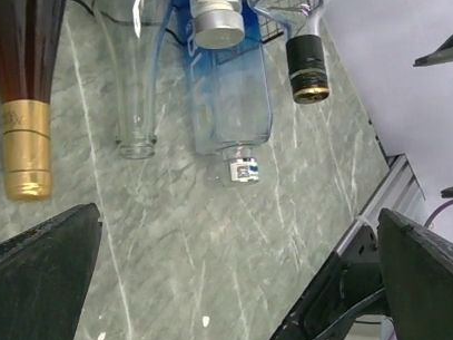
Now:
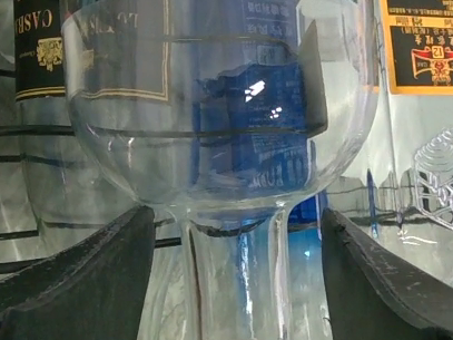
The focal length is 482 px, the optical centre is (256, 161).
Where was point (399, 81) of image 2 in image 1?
out of view
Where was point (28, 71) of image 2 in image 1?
out of view
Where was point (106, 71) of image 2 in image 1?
out of view
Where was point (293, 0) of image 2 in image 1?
out of view
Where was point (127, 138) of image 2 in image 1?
out of view
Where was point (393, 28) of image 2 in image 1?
out of view
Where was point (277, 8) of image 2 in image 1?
out of view
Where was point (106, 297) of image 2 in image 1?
on the gripper
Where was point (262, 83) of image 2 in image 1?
out of view
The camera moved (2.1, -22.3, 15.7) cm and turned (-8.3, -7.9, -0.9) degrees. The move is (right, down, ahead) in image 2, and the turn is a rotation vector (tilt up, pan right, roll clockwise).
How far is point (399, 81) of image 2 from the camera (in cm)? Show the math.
In image 1: out of view, so can't triangulate
Estimated depth: about 17.5 cm
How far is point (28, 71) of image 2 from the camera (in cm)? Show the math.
In image 1: out of view, so can't triangulate
Estimated depth: about 20.0 cm
